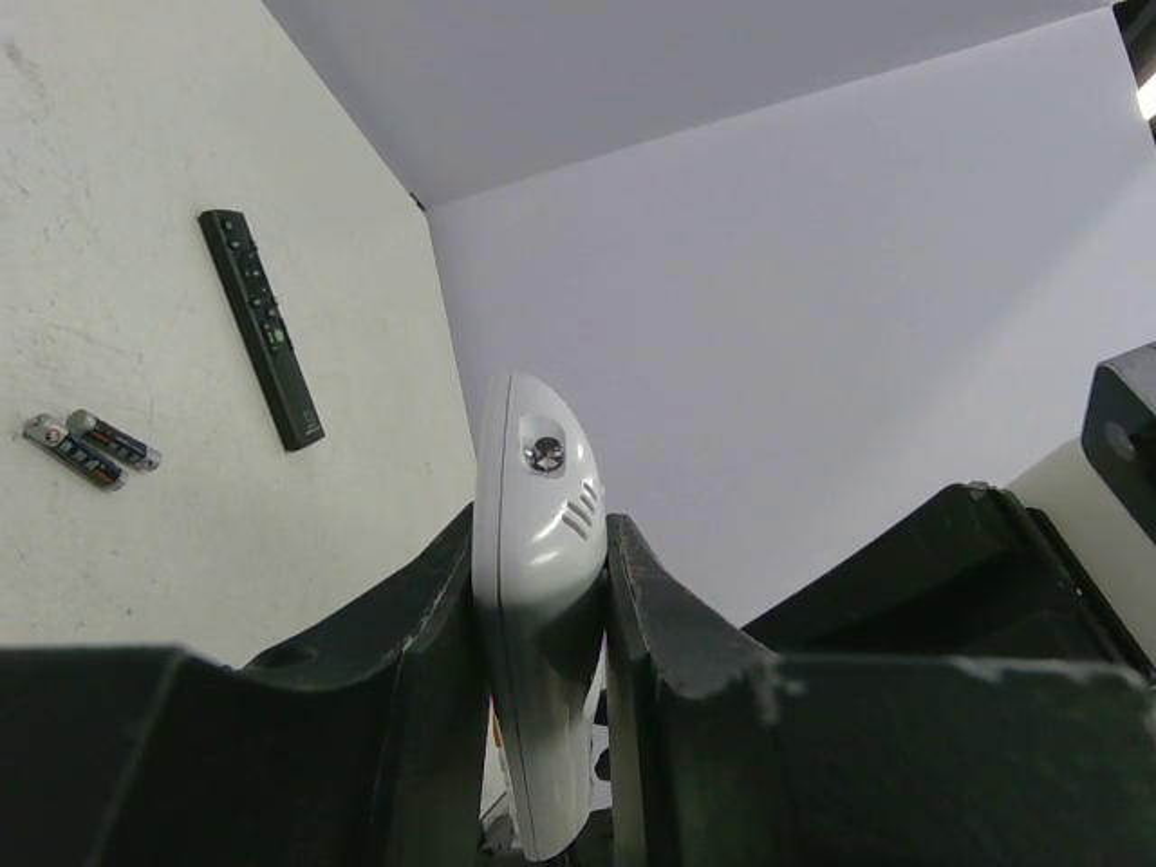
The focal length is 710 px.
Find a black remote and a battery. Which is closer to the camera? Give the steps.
Black remote: at (230, 242), depth ≈ 41.7 cm
Battery: at (91, 428), depth ≈ 28.5 cm
Compare the depths: 28.5 < 41.7
Closer: battery
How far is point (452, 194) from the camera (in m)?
0.979
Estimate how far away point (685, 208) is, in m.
0.938
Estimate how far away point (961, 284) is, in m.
0.856
